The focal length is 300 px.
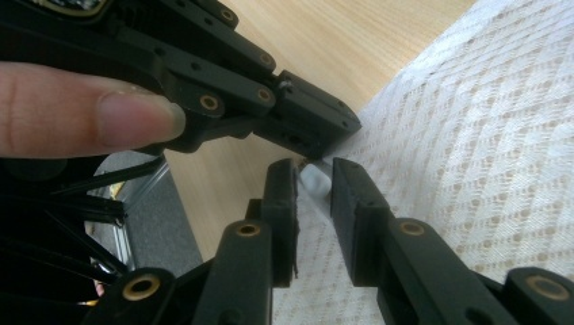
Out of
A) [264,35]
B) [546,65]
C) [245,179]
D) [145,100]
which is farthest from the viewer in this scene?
[264,35]

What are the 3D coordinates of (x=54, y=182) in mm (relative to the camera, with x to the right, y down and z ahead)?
(-804, 69, 1013)

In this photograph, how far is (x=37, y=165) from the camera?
10.4cm

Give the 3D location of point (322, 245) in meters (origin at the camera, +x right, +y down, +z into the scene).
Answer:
(0.016, 0.036, 0.126)

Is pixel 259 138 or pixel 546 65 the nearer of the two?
pixel 546 65

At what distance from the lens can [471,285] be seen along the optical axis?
54mm

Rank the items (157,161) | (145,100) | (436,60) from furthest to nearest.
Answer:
(157,161) → (436,60) → (145,100)

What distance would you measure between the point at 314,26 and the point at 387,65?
0.06 m

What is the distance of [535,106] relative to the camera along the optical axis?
10.1 cm

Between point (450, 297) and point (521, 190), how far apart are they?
0.07 metres

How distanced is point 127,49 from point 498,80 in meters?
0.12

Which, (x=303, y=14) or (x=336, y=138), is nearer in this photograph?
(x=336, y=138)

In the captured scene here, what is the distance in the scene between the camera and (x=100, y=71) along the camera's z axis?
2.37 inches

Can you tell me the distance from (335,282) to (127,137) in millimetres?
95

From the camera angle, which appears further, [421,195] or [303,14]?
[303,14]

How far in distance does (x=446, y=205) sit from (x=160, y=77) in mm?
102

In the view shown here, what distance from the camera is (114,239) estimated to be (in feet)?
3.85

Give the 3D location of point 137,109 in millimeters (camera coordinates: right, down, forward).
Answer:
(-32, -11, 62)

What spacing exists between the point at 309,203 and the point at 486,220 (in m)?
0.07

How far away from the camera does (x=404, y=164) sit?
11.9 centimetres

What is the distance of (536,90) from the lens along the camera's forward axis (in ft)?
0.33

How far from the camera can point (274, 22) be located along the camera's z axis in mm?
193

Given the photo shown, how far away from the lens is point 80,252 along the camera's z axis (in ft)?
3.19
